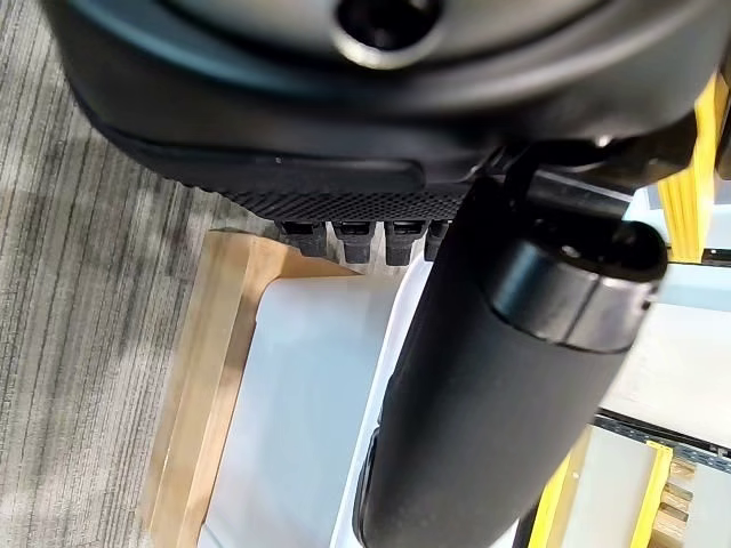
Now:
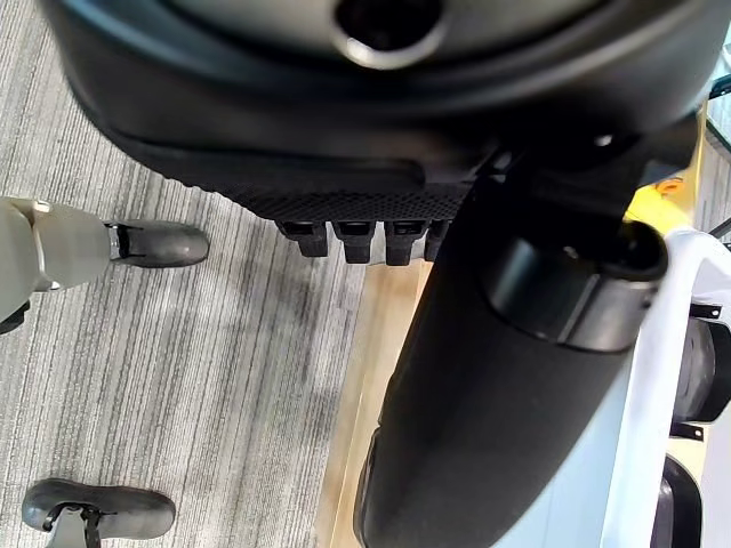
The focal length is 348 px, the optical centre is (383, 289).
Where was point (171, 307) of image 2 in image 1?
out of view
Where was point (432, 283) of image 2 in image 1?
on the gripper
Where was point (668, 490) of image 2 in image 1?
hidden
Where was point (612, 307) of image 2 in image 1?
on the gripper
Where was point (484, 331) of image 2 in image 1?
on the gripper
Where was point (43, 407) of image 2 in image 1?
out of view
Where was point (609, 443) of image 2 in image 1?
hidden
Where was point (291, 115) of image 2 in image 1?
on the gripper
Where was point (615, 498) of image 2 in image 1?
hidden
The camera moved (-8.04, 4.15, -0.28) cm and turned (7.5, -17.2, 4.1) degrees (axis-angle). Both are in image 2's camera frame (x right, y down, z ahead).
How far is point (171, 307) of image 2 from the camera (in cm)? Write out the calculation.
In image 1: out of view, so can't triangulate
Estimated depth ≈ 51.7 cm
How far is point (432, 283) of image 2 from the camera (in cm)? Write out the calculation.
In image 1: it moves with the camera, so can't triangulate
Estimated depth ≈ 8.2 cm
